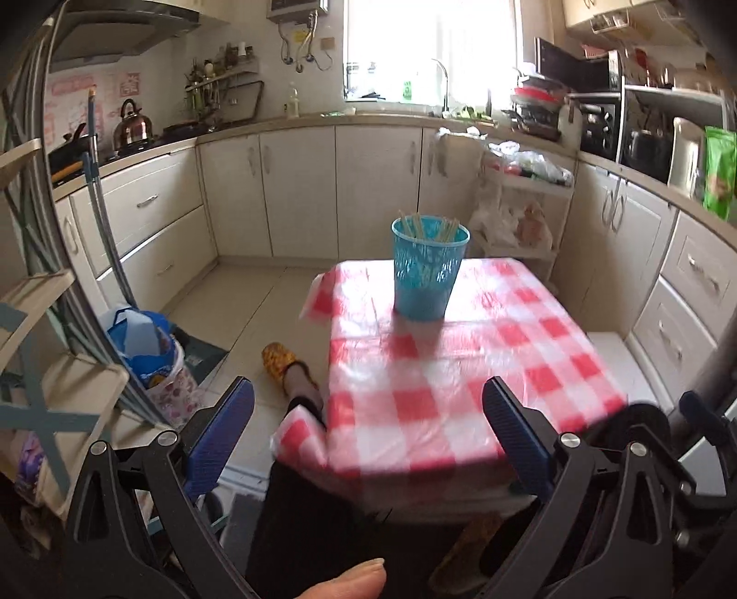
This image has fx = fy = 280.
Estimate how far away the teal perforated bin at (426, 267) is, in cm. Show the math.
Physical size ≈ 10.6 cm
Edge pixels: (394, 268), (456, 275)
Apparent size = √((456 − 394)² + (275 − 268)²) = 62 px
Depth = focal length × physical size ÷ apparent size = 280 × 10.6 ÷ 62 = 47.9 cm
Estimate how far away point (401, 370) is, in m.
0.41
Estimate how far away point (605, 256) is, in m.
0.81
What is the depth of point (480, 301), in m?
0.56
